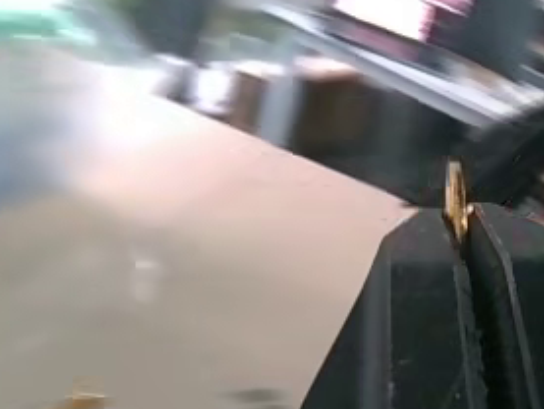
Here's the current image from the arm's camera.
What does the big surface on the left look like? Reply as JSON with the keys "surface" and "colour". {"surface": "smooth tabletop", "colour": "beige-grey"}
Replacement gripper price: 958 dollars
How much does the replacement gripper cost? 958 dollars
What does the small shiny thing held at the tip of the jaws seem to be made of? It seems to be made of a gold-coloured metal, perhaps brass.
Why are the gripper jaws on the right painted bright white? They aren't white; the jaws on the right are black.
Is it the case that the spot near 456,201 is closer to the camera than point 503,191? Reply YES or NO. YES
depth from camera for point 454,207
Answer in centimetres. A rough figure will do. Digits only. 9
What's the depth to point 529,278? Answer in centimetres. A rough figure will do. Digits only. 7
